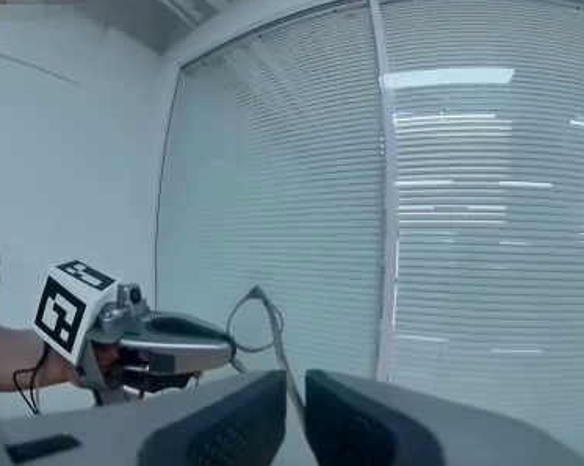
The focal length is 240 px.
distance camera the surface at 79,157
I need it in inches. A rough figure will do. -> 37 inches
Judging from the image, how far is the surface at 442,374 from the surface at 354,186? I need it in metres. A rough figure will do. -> 0.62 metres
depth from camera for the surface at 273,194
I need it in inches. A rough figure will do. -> 33 inches
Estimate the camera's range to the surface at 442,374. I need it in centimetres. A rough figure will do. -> 54 centimetres
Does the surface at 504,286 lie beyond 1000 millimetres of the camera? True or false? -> false
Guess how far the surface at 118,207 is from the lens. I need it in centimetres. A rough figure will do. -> 111 centimetres
